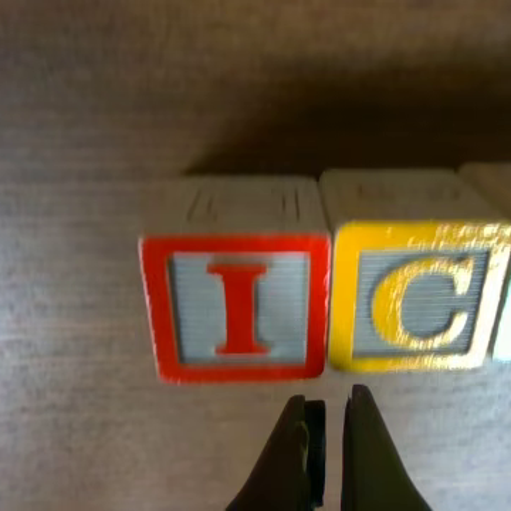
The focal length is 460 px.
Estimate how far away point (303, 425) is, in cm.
7.9
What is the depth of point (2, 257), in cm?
10.2
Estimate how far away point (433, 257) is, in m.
0.076
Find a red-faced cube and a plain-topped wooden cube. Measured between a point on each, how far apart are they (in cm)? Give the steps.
Red-faced cube: at (236, 257), depth ≈ 7.3 cm
Plain-topped wooden cube: at (422, 233), depth ≈ 7.4 cm
Difference in the image plane ≈ 3.0 cm
Depth difference = 7.4 − 7.3 = 0.1 cm
Straight-line distance = √(difference in the image plane² + depth difference²) = √(3.0² + 0.1²) = 3.0 cm
